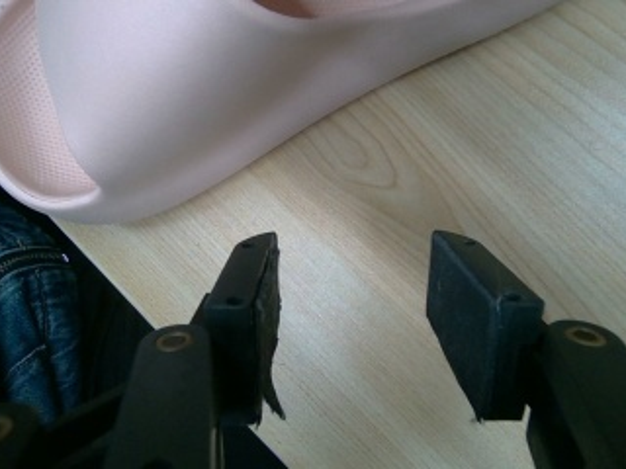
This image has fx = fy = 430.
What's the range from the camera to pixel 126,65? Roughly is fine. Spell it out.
one hundred ten millimetres
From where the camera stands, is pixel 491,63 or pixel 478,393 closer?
pixel 478,393
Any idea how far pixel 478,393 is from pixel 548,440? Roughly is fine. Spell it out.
fourteen millimetres
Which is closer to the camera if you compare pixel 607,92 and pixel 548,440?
pixel 548,440
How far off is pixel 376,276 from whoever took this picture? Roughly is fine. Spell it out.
one hundred sixty-six millimetres
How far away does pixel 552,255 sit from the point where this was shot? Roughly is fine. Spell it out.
one hundred fifty-three millimetres
